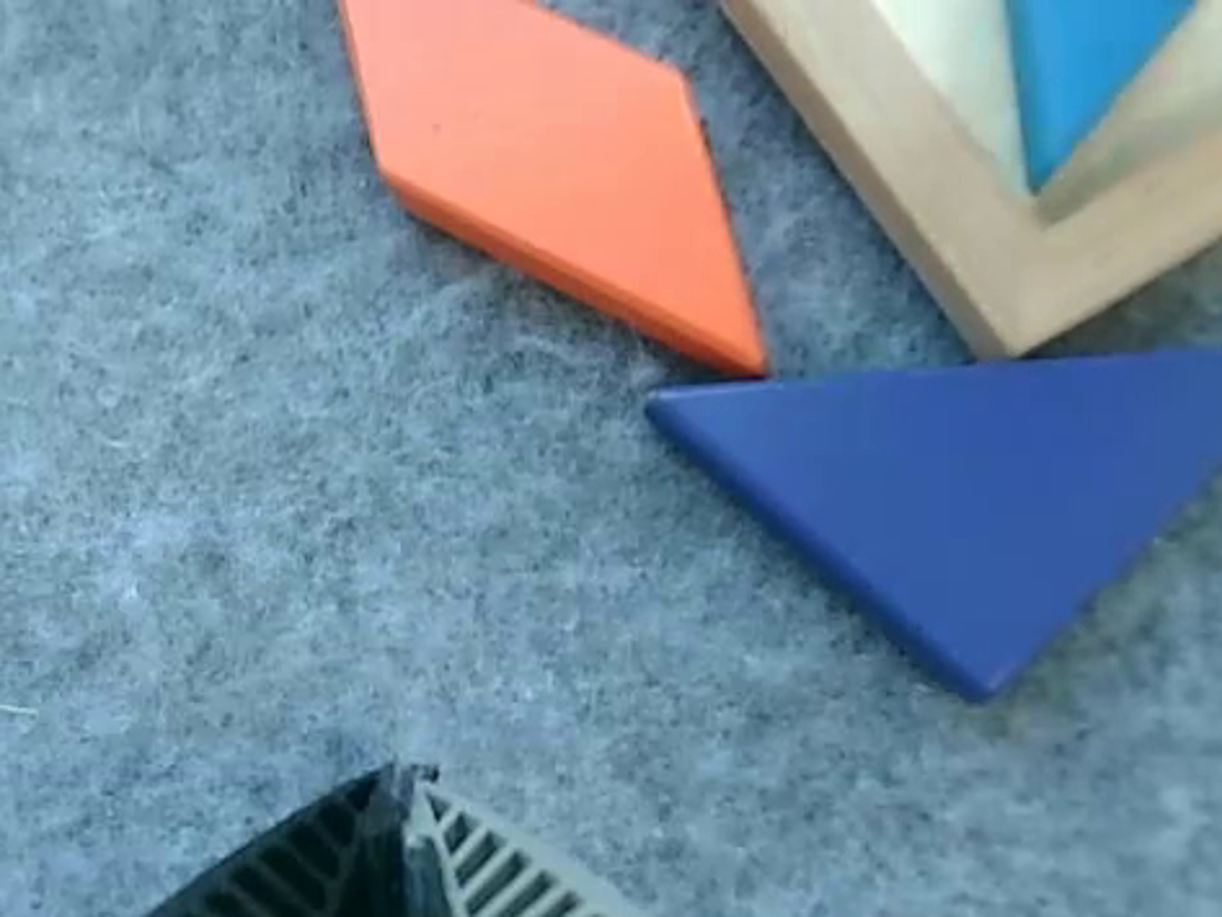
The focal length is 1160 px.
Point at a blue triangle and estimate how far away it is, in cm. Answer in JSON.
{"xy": [972, 502], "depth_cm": 12.0}
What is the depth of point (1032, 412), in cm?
12.0
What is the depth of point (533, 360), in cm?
13.8
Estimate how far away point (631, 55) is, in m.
0.129
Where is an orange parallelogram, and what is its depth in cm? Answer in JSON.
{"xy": [546, 143], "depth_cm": 13.0}
